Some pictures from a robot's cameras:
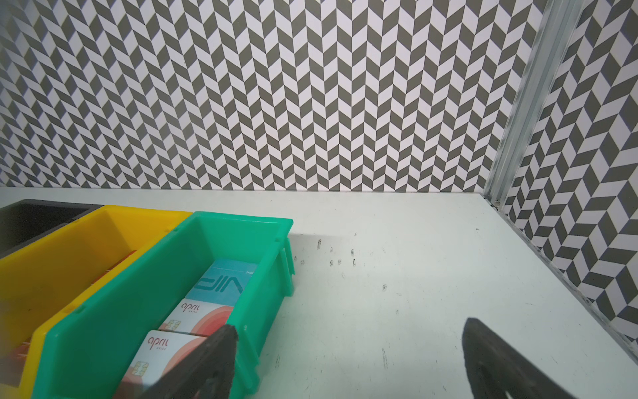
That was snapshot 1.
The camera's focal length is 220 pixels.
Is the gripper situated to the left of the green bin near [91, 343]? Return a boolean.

false

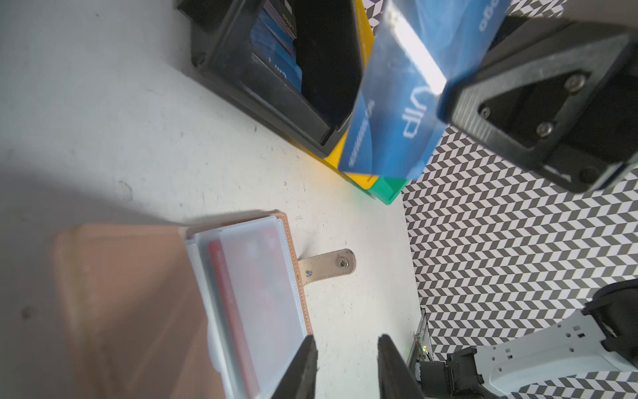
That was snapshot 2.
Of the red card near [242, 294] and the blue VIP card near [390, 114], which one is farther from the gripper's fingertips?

the blue VIP card

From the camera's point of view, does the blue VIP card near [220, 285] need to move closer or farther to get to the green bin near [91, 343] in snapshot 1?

closer

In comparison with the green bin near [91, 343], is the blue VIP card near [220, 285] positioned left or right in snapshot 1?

right

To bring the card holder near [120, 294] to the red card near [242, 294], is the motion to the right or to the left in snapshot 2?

right

